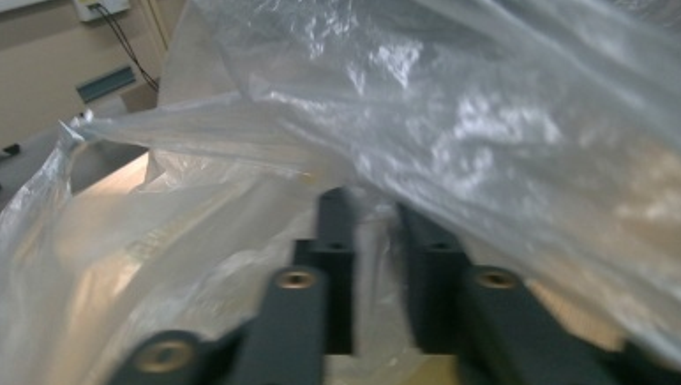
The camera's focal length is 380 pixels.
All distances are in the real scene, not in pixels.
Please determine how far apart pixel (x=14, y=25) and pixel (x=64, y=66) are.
They're about 0.16 m apart.

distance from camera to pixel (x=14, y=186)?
The depth is 1.56 m.

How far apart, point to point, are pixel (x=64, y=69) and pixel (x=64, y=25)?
Approximately 0.14 m.

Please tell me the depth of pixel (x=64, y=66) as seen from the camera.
Looks like 1.23 m.

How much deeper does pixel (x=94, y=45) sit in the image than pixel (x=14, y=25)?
0.18 m behind.

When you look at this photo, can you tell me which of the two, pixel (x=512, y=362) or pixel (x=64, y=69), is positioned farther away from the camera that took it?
I'd go with pixel (x=64, y=69).

